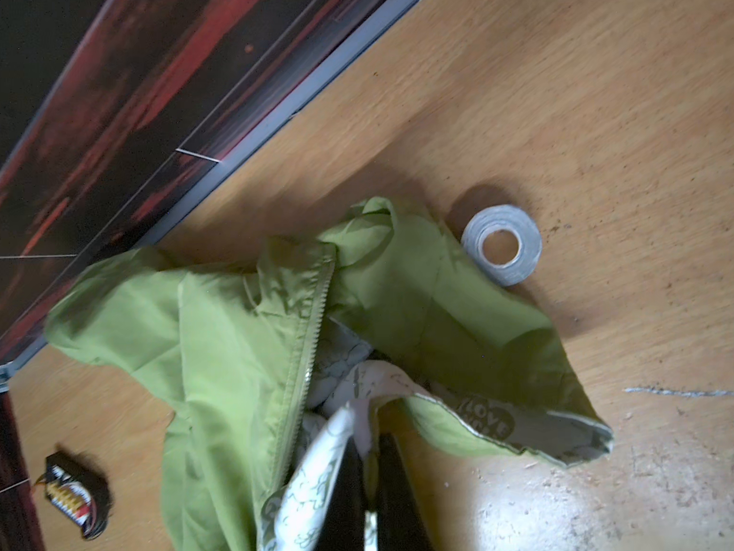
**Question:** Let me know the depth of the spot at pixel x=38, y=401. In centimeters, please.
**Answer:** 56.8 cm.

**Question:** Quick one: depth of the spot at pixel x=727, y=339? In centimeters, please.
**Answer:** 20.0 cm.

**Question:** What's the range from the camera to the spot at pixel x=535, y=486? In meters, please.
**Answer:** 0.249 m.

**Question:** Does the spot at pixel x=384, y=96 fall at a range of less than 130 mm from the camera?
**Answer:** Nope.

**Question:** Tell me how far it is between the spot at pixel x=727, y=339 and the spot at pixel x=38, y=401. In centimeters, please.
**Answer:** 90.3 cm.

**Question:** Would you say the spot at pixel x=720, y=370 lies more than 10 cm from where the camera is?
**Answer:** Yep.

